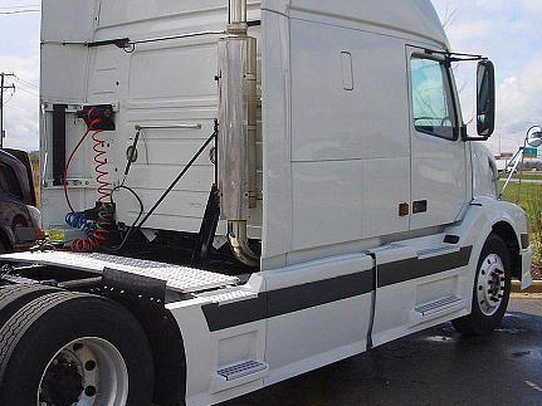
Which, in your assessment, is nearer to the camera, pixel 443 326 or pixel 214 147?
pixel 214 147

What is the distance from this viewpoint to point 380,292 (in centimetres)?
595

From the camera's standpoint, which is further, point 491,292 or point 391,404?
point 491,292

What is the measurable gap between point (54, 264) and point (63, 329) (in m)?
1.10

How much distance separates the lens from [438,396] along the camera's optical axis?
19.9 ft

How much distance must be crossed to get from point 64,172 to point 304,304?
2.48 metres

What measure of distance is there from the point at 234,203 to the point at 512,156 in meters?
4.60

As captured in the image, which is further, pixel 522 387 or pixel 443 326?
pixel 443 326

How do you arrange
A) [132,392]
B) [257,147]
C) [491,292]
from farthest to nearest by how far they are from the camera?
1. [491,292]
2. [257,147]
3. [132,392]

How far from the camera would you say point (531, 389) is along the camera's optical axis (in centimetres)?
630

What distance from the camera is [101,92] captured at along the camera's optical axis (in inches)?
250

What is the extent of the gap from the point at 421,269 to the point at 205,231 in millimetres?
1927

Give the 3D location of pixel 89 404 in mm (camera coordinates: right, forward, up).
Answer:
(-983, 4188, -1090)

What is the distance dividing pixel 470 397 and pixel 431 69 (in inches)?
113

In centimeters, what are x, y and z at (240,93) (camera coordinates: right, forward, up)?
(-19, 492, 70)

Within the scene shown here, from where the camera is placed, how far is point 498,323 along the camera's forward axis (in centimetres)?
790

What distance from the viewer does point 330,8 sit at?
5.52 meters

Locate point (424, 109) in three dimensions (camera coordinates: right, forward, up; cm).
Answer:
(135, 685, 82)

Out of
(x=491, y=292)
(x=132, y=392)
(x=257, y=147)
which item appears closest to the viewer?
(x=132, y=392)

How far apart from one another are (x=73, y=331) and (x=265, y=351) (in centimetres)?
141

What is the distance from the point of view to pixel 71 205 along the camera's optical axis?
255 inches

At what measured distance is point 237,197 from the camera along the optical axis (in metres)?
4.96

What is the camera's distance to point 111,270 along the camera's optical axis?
4.52m
